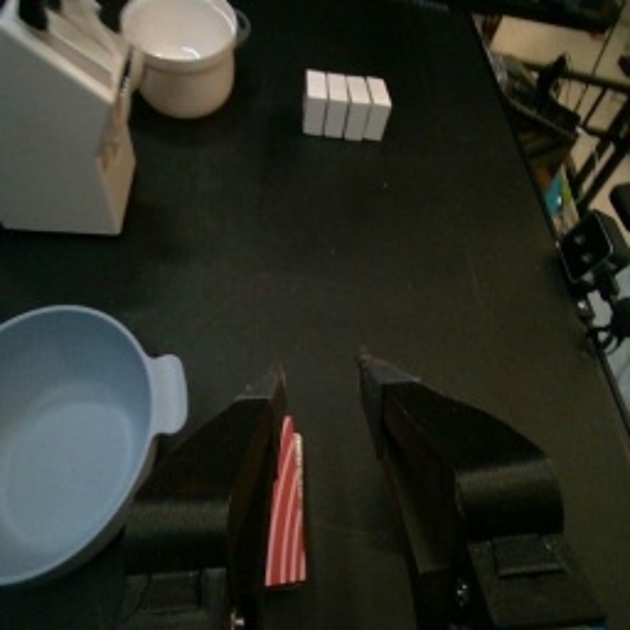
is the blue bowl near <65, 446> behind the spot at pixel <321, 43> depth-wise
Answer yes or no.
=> no
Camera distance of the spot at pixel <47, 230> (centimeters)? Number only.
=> 31.9
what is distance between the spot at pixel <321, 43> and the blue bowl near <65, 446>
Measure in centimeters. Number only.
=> 45.8
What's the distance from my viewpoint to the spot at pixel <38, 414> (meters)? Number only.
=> 0.255
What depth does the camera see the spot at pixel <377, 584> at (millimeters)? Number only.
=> 245
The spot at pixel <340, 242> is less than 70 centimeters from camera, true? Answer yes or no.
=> yes
